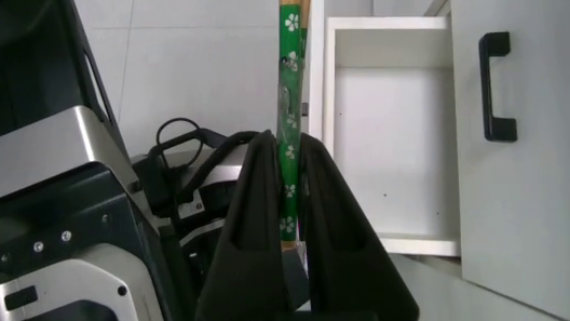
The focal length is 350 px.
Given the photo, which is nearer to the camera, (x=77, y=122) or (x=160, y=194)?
(x=77, y=122)

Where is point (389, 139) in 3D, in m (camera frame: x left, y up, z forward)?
(-0.161, 0.032, 0.562)

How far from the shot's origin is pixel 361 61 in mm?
571

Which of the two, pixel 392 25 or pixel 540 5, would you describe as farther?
pixel 392 25

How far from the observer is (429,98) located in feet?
1.832

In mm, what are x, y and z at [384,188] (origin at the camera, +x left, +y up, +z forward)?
(-152, -43, 555)

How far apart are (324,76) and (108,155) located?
0.289 m

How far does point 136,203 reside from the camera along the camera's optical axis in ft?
0.964

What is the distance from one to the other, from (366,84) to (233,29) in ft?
1.994

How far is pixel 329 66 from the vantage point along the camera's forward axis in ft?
1.541

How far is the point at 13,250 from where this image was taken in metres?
0.278

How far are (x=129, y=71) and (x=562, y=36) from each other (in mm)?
1051

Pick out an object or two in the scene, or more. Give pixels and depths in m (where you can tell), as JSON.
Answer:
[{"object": "open white drawer", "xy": [392, 144], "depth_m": 0.561}, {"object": "chopsticks", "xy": [292, 56]}]

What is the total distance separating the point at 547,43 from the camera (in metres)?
0.269

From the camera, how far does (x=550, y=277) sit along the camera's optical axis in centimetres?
26.7

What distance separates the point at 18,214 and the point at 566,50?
0.421 m

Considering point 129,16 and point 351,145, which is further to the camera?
point 129,16

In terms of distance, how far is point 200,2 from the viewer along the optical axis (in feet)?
3.489
